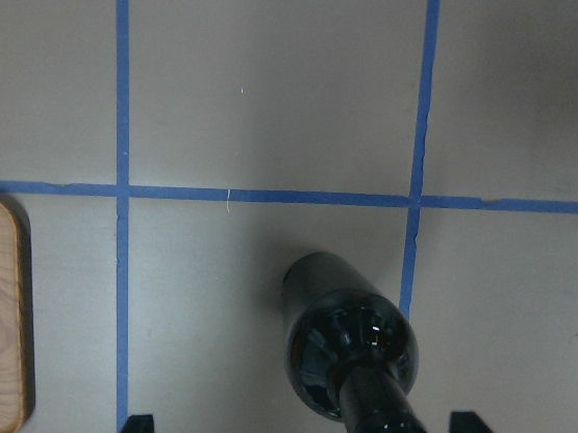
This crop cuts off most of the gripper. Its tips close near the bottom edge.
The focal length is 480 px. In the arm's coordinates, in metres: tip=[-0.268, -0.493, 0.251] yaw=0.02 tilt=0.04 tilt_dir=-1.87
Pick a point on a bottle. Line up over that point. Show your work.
Bottle: pixel (352, 350)
Spot straight below the gripper: (286, 326)
Offset right in the picture ≈ 0.031 m
Offset up in the picture ≈ -0.002 m
Picture right, in the arm's axes = (cos(yaw), sin(yaw)) = (cos(0.02), sin(0.02)) = (1.000, 0.020)
Picture up, in the arm's axes = (-sin(yaw), cos(yaw)) = (-0.020, 1.000)
Move = offset right × picture right + offset up × picture up = 0.031 × (1.000, 0.020) + (-0.002) × (-0.020, 1.000) = (0.031, -0.001) m
New position = tip + move = (-0.268, -0.493) + (0.031, -0.001) = (-0.237, -0.494) m
Distance to move = √(0.031² + (-0.001)²) = 0.031 m
Lined up already (within 0.02 m)? 0.031 ≥ 0.02, so no
